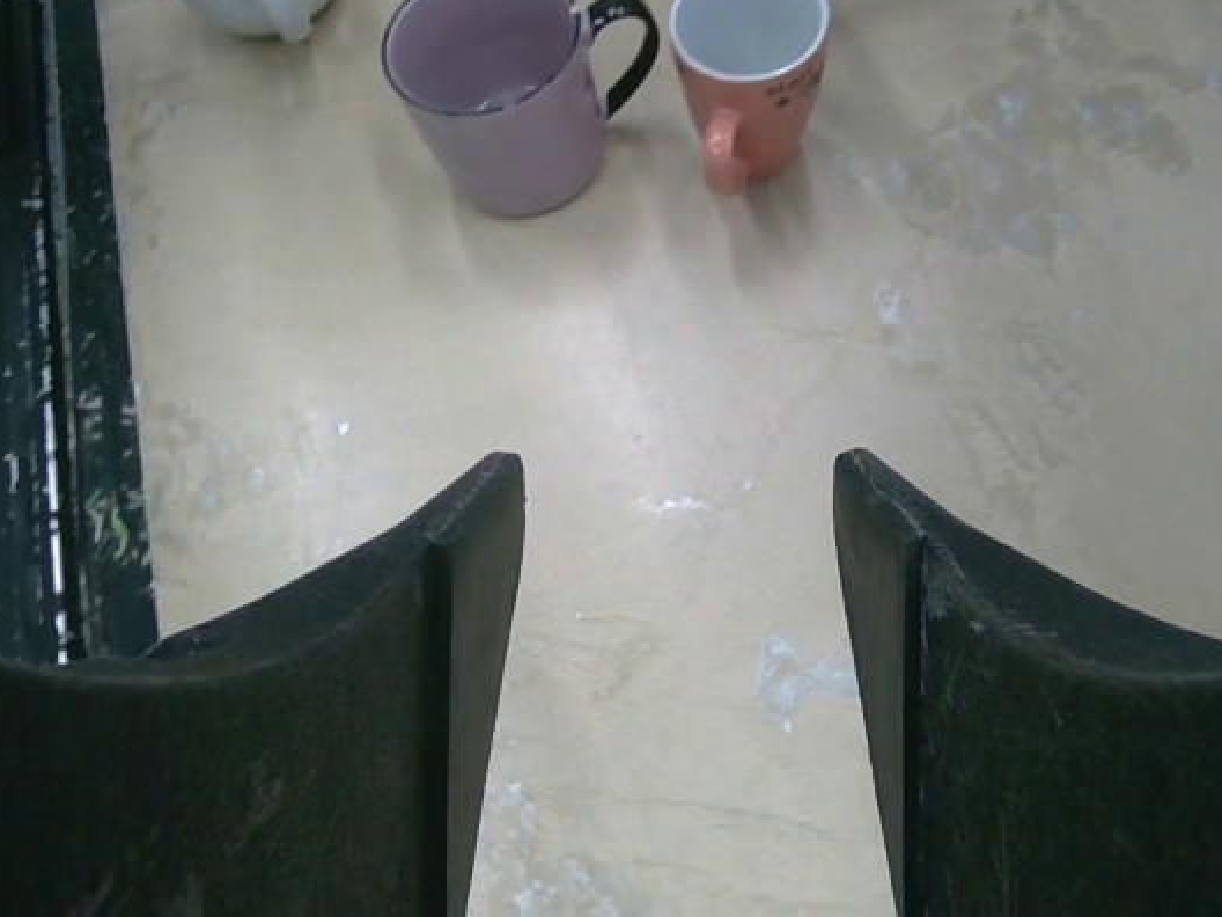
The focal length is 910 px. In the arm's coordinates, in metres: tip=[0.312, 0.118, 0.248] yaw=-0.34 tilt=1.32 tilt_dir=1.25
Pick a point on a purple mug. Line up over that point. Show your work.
Purple mug: at (487, 47)
Going straight down, the gripper lands at: (738, 658)
Offset right in the image ≈ -0.113 m
Offset up in the image ≈ 0.281 m
Image right, in the arm's axes = (cos(yaw), sin(yaw)) = (cos(-0.34), sin(-0.34)) = (0.943, -0.333)
Image up, in the arm's axes = (-sin(yaw), cos(yaw)) = (0.333, 0.943)
Move = offset right · image right + offset up · image up = -0.113 · (0.943, -0.333) + 0.281 · (0.333, 0.943) = (-0.013, 0.303) m
New position = tip + move = (0.312, 0.118) + (-0.013, 0.303) = (0.299, 0.421) m
Length of the move = √((-0.013)² + 0.303²) = 0.303 m
Lined up to begin with (within 0.02 m)? 0.303 ≥ 0.02, so no
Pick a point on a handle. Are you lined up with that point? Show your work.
Handle: at (290, 19)
Going straight down, the gripper lands at: (738, 658)
Offset right in the image ≈ -0.223 m
Offset up in the image ≈ 0.316 m
Image right, in the arm's axes = (cos(yaw), sin(yaw)) = (cos(-0.34), sin(-0.34)) = (0.943, -0.333)
Image up, in the arm's axes = (-sin(yaw), cos(yaw)) = (0.333, 0.943)
Move = offset right · image right + offset up · image up = -0.223 · (0.943, -0.333) + 0.316 · (0.333, 0.943) = (-0.105, 0.372) m
New position = tip + move = (0.312, 0.118) + (-0.105, 0.372) = (0.207, 0.490) m
Length of the move = √((-0.105)² + 0.372²) = 0.387 m
Lined up (within 0.02 m)? 0.387 ≥ 0.02, so no
